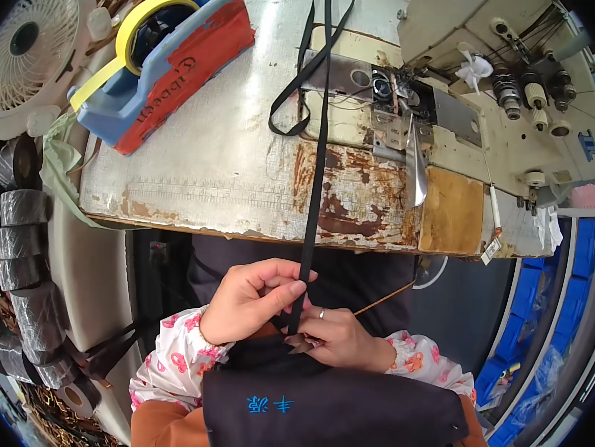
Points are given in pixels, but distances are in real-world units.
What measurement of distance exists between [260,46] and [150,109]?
0.15 m

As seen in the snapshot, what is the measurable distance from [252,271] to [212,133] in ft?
0.47

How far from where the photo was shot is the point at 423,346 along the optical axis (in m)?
0.24

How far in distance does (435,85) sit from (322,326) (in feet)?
1.14

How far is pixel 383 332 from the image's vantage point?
35.3 cm

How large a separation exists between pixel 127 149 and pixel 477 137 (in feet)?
1.55

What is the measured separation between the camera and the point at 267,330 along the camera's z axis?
298 millimetres

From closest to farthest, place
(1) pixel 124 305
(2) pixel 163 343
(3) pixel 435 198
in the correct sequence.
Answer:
(2) pixel 163 343 → (3) pixel 435 198 → (1) pixel 124 305

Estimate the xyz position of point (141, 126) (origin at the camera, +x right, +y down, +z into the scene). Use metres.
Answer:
(-0.159, -0.098, 0.177)

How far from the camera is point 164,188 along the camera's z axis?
207 mm

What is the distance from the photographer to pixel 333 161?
22.7cm

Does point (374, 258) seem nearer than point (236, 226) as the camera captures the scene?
No

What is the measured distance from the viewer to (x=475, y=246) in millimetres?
254

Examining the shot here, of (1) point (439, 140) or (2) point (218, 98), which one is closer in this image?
(2) point (218, 98)

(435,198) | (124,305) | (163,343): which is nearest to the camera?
(163,343)

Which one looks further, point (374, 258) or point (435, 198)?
point (374, 258)

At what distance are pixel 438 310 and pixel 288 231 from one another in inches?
66.56

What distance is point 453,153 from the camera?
9.50 inches

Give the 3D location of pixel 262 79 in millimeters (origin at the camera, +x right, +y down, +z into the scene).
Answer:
(-38, -158, 214)

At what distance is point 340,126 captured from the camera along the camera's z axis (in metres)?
0.22

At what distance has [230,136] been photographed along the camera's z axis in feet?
0.70

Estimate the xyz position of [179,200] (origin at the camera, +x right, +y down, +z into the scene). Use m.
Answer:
(-0.120, -0.023, 0.210)

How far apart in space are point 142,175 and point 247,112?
0.13m
